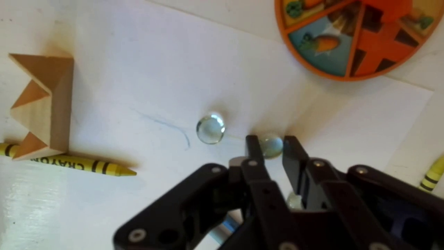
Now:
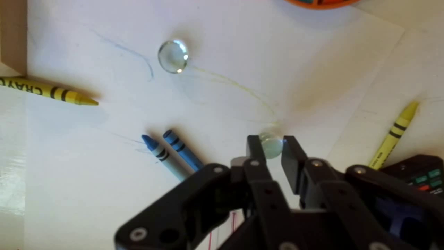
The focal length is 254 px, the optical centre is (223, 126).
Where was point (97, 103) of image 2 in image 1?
[135, 173]
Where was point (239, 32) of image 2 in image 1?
[273, 103]
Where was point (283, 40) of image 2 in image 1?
[315, 107]
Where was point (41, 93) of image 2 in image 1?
[82, 168]
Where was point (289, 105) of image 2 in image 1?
hidden
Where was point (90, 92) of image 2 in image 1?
[128, 163]
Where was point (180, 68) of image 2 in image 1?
[217, 139]
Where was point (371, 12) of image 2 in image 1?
[400, 79]
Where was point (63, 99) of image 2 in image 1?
[104, 172]
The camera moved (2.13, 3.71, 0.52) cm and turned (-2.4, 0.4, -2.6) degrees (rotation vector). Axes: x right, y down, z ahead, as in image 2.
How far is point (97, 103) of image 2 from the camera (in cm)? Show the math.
Same point in image 1: (135, 173)
Lens distortion: small
Without the rotation = (135, 173) rotated by (2.4, -0.4, 2.6) degrees = (132, 158)
Parallax in y = 158 - 103 = 55 px
Pixels from centre = 158 - 126 = 32 px
Depth = (focal length * move down - pixels from centre * move ahead) / parallax = (254 * 3.71 - 32 * 0.52) / 55 = (942.34 - 16.64) / 55 = 925.7 / 55 = 16.8 cm
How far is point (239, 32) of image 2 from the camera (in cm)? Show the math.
Same point in image 1: (273, 103)
Lens distortion: small
Without the rotation = (273, 103) rotated by (2.4, -0.4, 2.6) degrees = (273, 95)
Parallax in y = 95 - 32 = 63 px
Pixels from centre = 95 - 126 = -31 px
Depth = (focal length * move down - pixels from centre * move ahead) / parallax = (254 * 3.71 - (-31) * 0.52) / 63 = (942.34 - (-16.12)) / 63 = 958.46 / 63 = 15.2 cm
